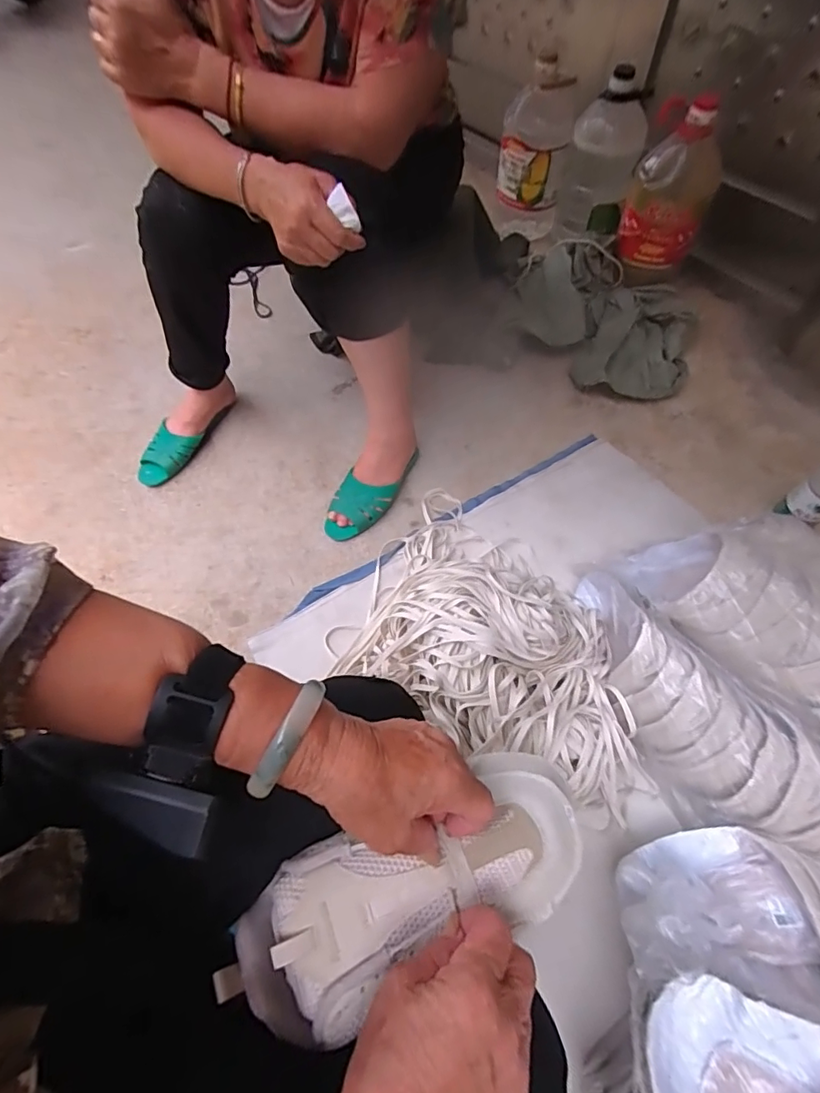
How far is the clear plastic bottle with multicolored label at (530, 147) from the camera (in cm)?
114.5
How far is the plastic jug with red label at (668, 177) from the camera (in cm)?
100.3
